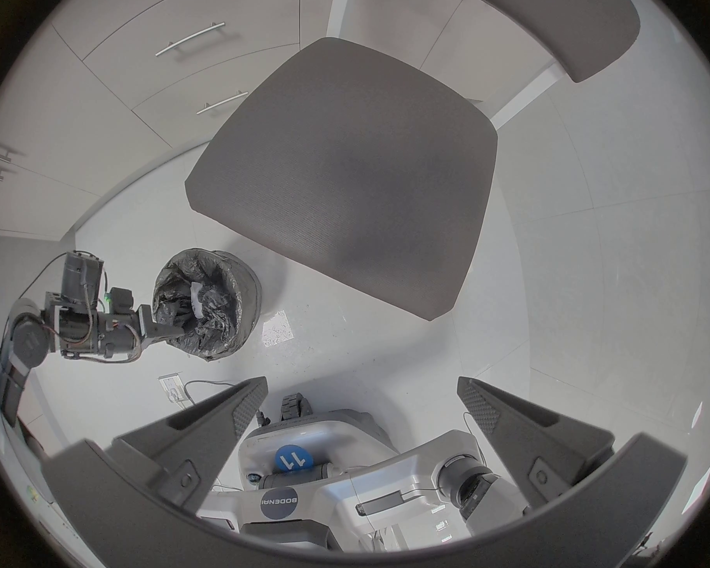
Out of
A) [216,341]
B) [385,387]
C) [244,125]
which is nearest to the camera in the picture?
[244,125]

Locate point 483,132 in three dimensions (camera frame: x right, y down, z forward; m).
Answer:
(0.209, -0.246, 0.242)

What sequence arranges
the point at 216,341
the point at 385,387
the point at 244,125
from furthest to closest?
the point at 385,387, the point at 216,341, the point at 244,125

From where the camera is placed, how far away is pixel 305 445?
432mm

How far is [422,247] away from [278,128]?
0.730 feet

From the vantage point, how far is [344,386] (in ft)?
2.224

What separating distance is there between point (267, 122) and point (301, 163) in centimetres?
7.7

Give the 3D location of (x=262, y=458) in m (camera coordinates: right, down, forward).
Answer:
(-0.251, 0.469, 0.410)

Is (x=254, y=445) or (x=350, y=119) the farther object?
(x=254, y=445)

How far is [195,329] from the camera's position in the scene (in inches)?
15.58

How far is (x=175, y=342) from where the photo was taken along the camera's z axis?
1.165 ft

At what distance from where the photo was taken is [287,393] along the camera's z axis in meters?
0.646

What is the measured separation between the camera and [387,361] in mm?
699

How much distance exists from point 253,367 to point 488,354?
37.94 inches

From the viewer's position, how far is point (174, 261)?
1.153ft

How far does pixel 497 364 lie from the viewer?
78.8 centimetres

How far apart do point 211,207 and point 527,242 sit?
1.086m

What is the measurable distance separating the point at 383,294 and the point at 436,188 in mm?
147

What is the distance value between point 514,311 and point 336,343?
0.828 meters

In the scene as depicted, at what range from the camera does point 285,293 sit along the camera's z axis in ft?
2.082

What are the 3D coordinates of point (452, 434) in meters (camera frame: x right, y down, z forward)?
(0.194, 0.301, 0.321)

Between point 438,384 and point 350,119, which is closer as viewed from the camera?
point 350,119

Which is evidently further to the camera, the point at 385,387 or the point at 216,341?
the point at 385,387
